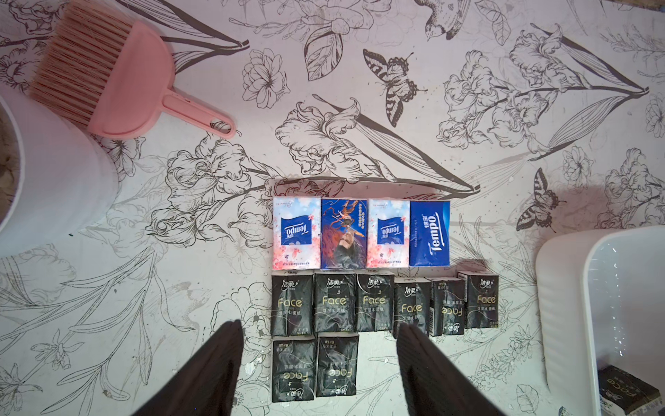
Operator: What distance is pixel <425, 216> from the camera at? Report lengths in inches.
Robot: 10.7 inches
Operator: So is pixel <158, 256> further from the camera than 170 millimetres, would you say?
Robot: yep
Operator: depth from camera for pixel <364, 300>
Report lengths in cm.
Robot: 26.6 centimetres
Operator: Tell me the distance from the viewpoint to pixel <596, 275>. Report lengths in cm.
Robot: 34.1 centimetres
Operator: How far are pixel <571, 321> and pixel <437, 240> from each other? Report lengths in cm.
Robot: 18.8 centimetres
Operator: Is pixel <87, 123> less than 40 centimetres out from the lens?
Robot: yep
